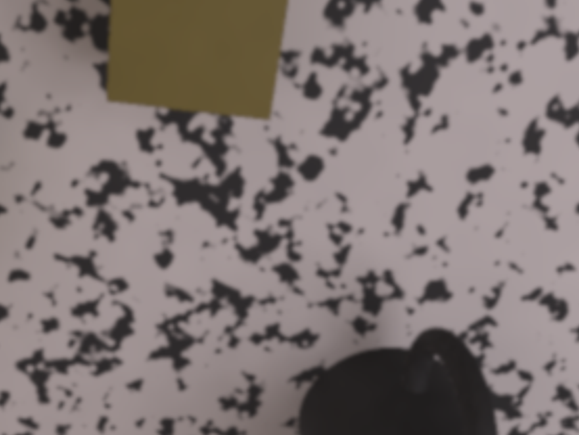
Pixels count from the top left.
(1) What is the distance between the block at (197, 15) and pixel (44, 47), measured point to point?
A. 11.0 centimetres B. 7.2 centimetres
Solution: B
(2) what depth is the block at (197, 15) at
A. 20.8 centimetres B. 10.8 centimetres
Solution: A
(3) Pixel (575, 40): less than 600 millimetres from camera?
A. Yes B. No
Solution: A
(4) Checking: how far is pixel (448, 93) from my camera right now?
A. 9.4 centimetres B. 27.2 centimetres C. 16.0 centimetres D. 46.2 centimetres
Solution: B
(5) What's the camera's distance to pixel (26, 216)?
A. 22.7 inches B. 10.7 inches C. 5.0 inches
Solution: B
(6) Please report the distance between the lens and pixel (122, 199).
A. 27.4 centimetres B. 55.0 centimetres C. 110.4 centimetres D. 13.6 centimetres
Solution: A
